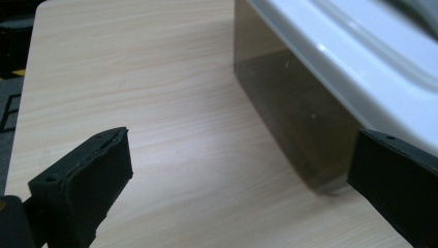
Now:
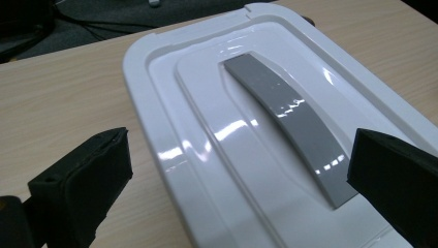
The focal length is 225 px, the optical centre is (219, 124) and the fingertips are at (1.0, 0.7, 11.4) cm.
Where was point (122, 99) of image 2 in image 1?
[187, 32]
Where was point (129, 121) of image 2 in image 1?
[191, 50]
